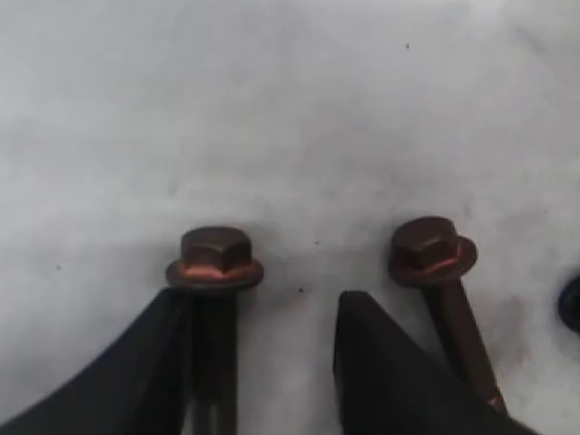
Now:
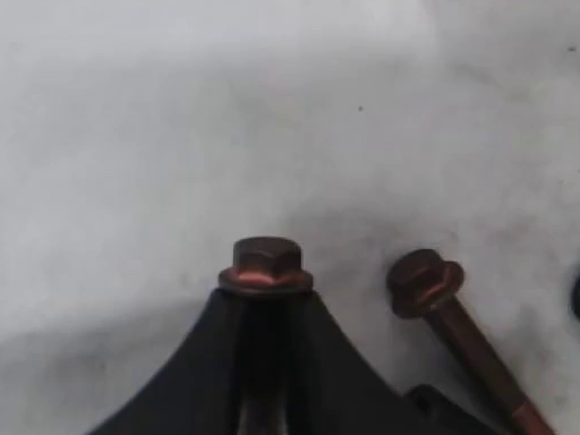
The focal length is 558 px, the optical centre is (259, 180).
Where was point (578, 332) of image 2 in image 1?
[557, 335]
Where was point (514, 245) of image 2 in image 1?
[522, 233]
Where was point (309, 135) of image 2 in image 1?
[348, 63]
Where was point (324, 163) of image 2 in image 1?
[356, 99]
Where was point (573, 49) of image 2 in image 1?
out of view
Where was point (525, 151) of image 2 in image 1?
[557, 138]
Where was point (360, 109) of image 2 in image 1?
[408, 48]
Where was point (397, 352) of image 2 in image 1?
hidden
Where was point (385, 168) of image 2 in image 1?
[417, 120]
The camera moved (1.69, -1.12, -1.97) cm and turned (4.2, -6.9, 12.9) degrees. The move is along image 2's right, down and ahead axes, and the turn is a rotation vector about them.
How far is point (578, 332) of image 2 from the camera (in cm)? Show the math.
In image 1: (557, 335)
Lens distortion: small
Without the rotation = (557, 335) rotated by (-4.2, 6.9, -12.9) degrees = (692, 308)
Parallax in x = 692 − 578 = 114 px
Pixels from centre = 692 − 259 = 433 px
Depth = (focal length × move right − pixels from centre × move ahead) ÷ parallax = (558 × 1.69 − 433 × (-1.97)) ÷ 114 = (943.02 − (-853.01)) ÷ 114 = 1796.03 ÷ 114 = 15.8 cm
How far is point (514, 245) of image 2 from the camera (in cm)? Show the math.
In image 1: (522, 233)
Lens distortion: small
Without the rotation = (522, 233) rotated by (-4.2, 6.9, -12.9) degrees = (621, 207)
Parallax in x = 621 − 514 = 107 px
Pixels from centre = 621 − 259 = 362 px
Depth = (focal length × move right − pixels from centre × move ahead) ÷ parallax = (558 × 1.69 − 362 × (-1.97)) ÷ 107 = (943.02 − (-713.14)) ÷ 107 = 1656.16 ÷ 107 = 15.5 cm
